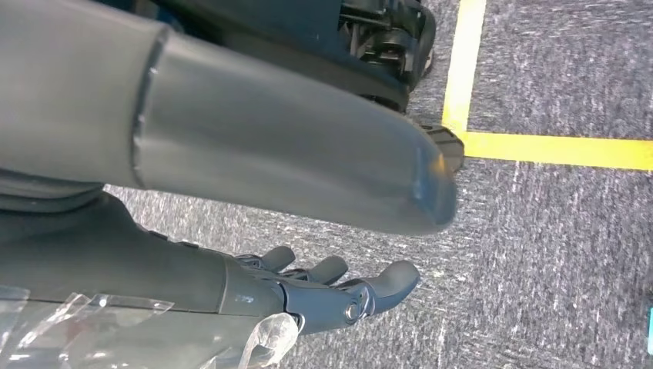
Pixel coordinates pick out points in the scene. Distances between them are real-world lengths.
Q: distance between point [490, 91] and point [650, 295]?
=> 4.1 inches
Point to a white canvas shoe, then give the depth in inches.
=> can't see any white canvas shoe
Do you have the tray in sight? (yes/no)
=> no
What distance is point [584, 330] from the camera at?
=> 5.4 inches
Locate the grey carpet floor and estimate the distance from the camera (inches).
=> [554, 254], 5.7 inches
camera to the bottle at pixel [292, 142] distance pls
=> can't see any bottle
